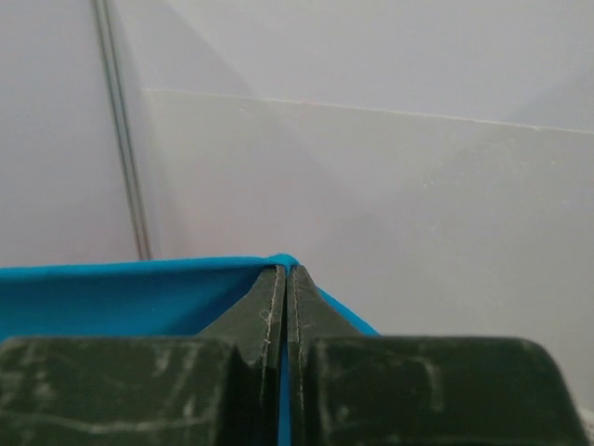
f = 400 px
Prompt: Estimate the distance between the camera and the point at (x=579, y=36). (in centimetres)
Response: ~54.1 cm

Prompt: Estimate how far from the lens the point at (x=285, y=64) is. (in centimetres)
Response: ~75.5 cm

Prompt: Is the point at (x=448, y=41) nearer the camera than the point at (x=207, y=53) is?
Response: yep

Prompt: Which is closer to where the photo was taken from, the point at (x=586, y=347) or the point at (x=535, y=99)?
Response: the point at (x=535, y=99)

